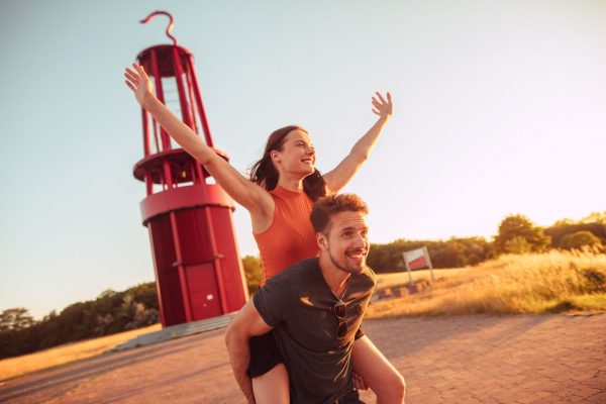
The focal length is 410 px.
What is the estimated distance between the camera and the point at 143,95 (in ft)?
9.16

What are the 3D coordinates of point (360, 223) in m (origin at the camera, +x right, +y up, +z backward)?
(0.34, -0.13, -2.45)

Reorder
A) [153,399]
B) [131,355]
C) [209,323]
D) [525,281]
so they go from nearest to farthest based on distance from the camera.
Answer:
1. [153,399]
2. [525,281]
3. [131,355]
4. [209,323]

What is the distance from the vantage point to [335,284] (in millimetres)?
2479

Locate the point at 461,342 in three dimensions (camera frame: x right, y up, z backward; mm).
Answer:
(2527, -2253, -6527)

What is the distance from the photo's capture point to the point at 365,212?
99.9 inches

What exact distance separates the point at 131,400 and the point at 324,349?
22.4ft

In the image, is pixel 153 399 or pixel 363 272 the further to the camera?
pixel 153 399

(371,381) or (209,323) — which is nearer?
(371,381)

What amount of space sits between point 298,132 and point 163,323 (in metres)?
22.9

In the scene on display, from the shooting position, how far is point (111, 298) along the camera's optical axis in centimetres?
4769

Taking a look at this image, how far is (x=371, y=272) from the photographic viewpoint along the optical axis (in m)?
2.71

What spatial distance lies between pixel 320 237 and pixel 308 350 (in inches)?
26.4

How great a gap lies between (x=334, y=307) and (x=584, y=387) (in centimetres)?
258

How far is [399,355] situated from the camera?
6684mm

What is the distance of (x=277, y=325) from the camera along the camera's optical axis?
2396mm

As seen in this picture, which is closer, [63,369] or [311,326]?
[311,326]

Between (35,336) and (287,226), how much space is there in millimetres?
53395

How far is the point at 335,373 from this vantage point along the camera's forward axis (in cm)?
247

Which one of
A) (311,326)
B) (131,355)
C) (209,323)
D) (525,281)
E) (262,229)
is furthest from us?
(209,323)

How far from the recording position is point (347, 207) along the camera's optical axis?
249cm

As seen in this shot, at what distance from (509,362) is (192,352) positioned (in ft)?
34.4

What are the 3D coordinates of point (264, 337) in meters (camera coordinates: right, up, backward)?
(-0.24, -0.83, -2.49)
